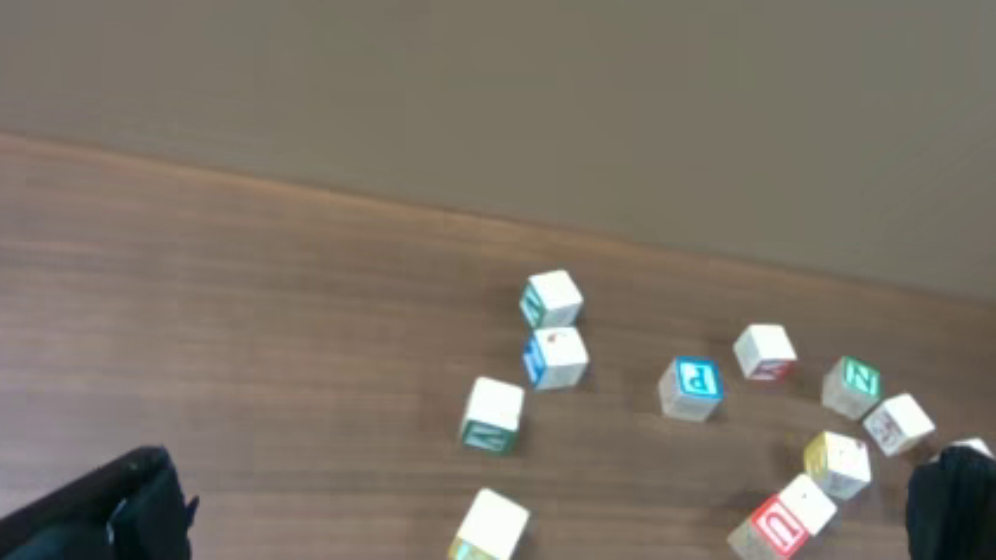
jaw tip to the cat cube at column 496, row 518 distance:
0.34 meters
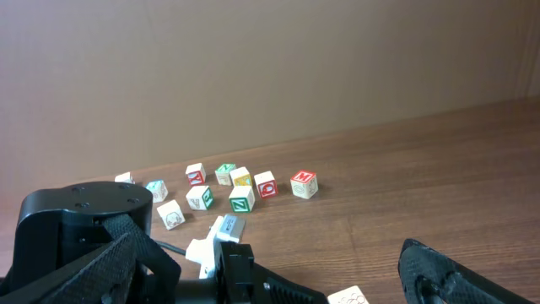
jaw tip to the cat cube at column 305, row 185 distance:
0.33 meters
